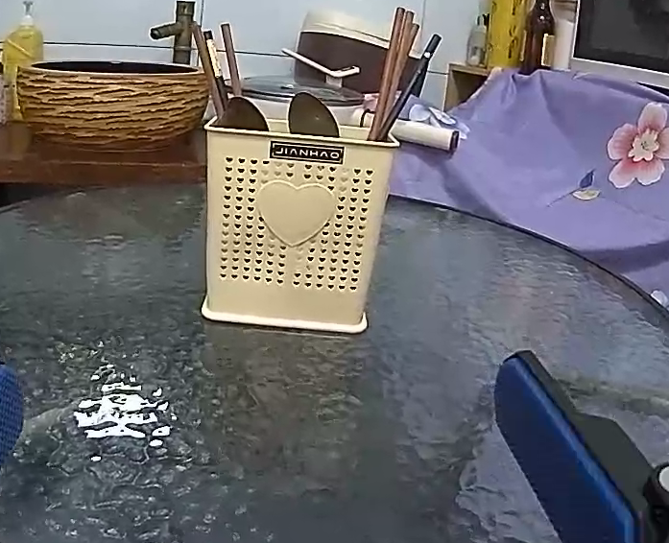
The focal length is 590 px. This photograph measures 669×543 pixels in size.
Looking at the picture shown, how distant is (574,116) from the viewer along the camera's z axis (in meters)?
1.109

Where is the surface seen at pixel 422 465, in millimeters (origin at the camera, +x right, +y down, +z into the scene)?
(54, 116, 336)

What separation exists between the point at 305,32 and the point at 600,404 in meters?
1.085

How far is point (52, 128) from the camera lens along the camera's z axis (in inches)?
36.33

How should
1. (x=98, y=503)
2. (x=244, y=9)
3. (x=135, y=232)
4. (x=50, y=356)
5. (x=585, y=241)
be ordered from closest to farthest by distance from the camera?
(x=98, y=503)
(x=50, y=356)
(x=135, y=232)
(x=585, y=241)
(x=244, y=9)

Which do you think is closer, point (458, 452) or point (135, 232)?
point (458, 452)

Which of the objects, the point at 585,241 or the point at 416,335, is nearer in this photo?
the point at 416,335

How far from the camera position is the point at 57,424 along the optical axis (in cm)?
31.7

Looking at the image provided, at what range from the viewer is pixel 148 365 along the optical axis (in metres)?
0.398

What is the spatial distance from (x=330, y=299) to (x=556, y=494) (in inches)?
14.80

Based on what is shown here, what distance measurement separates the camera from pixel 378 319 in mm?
511

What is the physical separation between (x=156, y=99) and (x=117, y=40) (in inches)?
17.14

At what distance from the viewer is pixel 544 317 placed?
0.553 m

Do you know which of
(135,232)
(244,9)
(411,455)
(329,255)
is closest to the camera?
(411,455)

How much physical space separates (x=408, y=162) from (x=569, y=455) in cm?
100.6

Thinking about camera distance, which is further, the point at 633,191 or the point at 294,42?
the point at 294,42

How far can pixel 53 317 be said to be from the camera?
43.4 centimetres

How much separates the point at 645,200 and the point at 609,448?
94.3 cm

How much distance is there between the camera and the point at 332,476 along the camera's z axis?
12.63 inches

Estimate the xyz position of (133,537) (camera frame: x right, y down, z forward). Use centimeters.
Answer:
(-9.1, 13.1, 25.1)

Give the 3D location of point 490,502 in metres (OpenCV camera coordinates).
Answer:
(0.090, 0.132, 0.309)

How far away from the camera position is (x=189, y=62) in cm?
124.3

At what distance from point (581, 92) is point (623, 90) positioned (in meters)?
0.103
